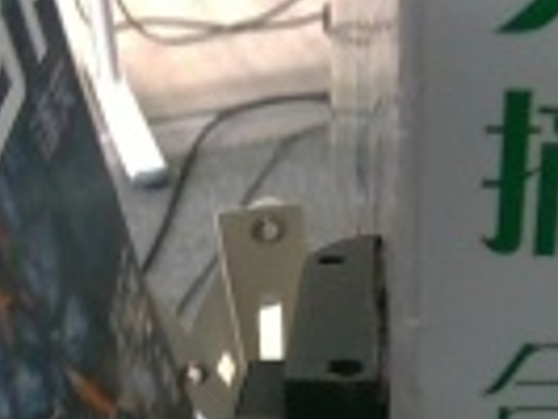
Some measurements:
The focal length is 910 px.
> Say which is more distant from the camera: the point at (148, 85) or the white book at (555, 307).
The point at (148, 85).
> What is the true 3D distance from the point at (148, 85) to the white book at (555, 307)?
About 1.99 m.
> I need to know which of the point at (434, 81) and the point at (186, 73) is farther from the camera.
The point at (186, 73).
